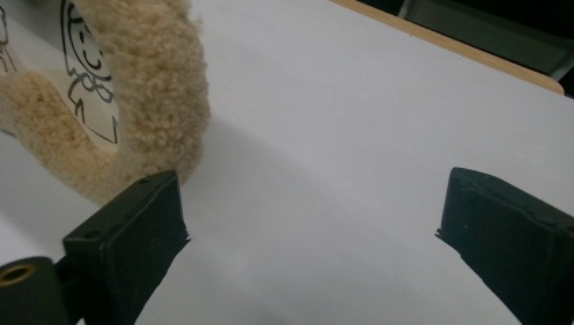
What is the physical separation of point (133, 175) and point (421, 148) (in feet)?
0.70

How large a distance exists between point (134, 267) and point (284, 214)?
0.12 meters

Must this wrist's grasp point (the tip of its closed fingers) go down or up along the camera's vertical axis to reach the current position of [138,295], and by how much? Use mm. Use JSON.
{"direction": "down", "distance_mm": 24}

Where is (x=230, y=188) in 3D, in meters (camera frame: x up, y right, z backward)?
(-0.016, -0.034, -0.181)

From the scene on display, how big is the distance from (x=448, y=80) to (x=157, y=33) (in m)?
0.32

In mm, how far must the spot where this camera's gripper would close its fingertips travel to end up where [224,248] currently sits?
72

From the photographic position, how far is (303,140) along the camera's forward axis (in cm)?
22.0

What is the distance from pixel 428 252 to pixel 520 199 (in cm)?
12.0

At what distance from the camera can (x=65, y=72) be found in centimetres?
14.7

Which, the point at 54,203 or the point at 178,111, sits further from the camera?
the point at 54,203

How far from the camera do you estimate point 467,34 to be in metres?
1.55

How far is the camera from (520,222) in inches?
2.55

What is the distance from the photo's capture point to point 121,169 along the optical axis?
105mm

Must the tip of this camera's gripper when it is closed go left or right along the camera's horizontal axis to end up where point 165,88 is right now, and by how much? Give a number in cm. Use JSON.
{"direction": "left", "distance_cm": 4.9}

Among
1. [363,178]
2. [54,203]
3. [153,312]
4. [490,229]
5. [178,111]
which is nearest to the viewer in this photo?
[490,229]

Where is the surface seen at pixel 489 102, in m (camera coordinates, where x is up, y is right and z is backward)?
(0.063, 0.213, -0.306)

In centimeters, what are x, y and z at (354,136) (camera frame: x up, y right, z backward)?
(2.1, 5.3, -23.3)

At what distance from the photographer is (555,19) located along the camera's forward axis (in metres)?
1.54

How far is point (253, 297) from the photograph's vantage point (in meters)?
0.14

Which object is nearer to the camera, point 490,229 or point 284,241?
point 490,229

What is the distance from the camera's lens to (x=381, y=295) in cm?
15.4

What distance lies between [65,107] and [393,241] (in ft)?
0.66

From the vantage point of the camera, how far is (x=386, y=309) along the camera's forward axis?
15.0 cm

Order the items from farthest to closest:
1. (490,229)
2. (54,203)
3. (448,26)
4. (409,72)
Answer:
(448,26)
(409,72)
(54,203)
(490,229)

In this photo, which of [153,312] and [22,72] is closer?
[153,312]

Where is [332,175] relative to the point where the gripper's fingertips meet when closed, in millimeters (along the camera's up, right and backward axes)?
(-2, 23, -90)

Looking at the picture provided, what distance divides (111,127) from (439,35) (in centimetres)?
45.1
